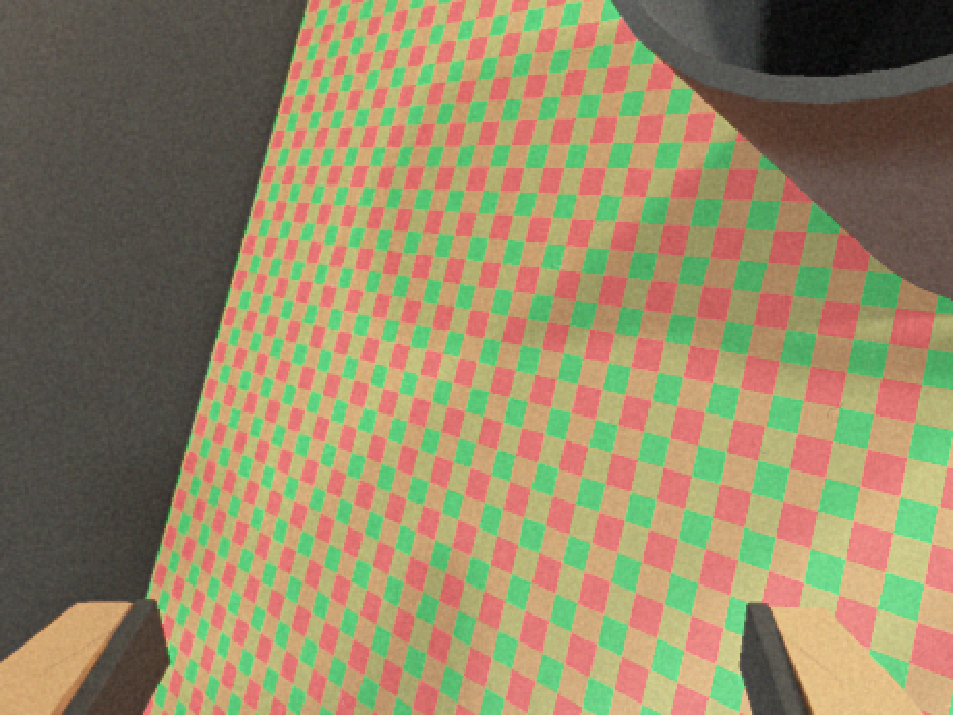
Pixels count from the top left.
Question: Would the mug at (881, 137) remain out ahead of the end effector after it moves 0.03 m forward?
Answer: No.

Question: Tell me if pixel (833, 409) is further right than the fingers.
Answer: Yes.

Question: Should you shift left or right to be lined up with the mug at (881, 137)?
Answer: right

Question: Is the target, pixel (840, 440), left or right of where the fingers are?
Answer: right

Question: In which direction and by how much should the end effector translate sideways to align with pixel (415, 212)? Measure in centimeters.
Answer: 3 to the left

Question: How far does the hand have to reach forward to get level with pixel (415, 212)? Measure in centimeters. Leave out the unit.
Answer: 20

